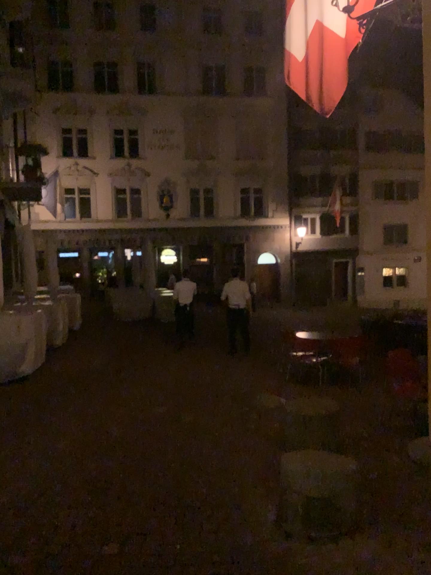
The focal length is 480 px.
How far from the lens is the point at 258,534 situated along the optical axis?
9.64 feet

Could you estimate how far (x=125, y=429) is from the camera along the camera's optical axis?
4.64 metres

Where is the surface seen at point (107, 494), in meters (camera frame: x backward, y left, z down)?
(-3.43, 0.76, 1.52)

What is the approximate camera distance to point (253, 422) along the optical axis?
484 cm

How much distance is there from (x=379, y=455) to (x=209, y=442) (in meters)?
1.49

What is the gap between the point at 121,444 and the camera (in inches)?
169

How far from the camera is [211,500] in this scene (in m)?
3.37

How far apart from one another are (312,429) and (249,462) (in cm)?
64

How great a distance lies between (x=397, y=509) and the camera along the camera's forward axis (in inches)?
124

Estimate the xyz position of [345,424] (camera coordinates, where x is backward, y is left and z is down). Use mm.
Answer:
(-4539, -1241, 1356)

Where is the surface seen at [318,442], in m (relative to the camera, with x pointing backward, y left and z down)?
(-4.05, -0.88, 1.36)

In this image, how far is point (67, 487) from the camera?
3.51 m

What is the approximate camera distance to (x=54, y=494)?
340 centimetres

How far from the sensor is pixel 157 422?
15.8 feet
